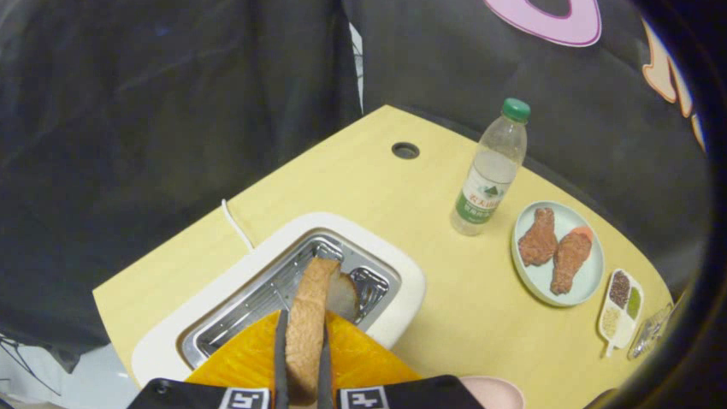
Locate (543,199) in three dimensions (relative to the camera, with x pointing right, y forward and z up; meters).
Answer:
(0.361, 0.471, 0.010)

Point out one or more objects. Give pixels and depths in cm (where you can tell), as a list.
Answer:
- pink plate (497, 399)
- pale wooden table (384, 185): 47.9 cm
- white toaster (408, 286): 17.4 cm
- small divided dish (620, 306)
- clear water bottle (492, 168)

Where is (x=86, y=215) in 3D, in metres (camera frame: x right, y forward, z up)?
(-0.605, 0.395, -0.029)

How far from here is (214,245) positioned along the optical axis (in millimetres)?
371

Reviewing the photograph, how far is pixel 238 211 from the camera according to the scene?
0.42 metres

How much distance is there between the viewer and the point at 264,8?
424mm

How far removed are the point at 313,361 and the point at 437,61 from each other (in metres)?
0.66

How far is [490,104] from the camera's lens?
55.1 centimetres

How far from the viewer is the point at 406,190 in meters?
0.47

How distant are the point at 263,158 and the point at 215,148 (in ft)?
0.47

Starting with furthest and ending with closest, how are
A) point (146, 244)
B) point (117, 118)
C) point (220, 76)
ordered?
point (146, 244)
point (220, 76)
point (117, 118)

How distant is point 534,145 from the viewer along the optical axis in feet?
1.77

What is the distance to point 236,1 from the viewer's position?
0.37 m

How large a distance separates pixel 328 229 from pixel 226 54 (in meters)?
0.51

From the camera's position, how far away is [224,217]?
0.41 metres

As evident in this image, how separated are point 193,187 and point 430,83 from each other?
25.32 inches

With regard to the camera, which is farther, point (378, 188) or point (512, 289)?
point (378, 188)
